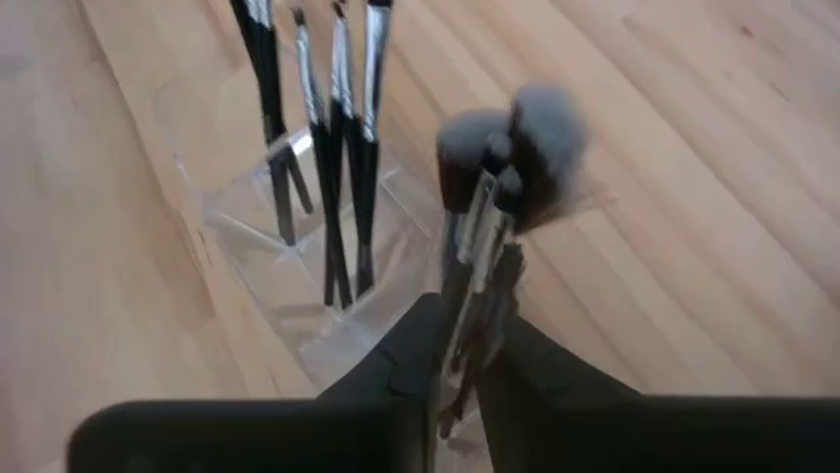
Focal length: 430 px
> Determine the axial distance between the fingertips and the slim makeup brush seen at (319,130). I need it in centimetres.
The slim makeup brush seen at (319,130) is 6.3 cm ahead.
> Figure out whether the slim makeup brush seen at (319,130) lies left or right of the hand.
Should be left.
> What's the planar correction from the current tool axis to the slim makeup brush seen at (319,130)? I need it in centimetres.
The in-plane displacement from the gripper axis to the slim makeup brush seen at (319,130) amounts to 4.6 cm to the left and 3.8 cm up.
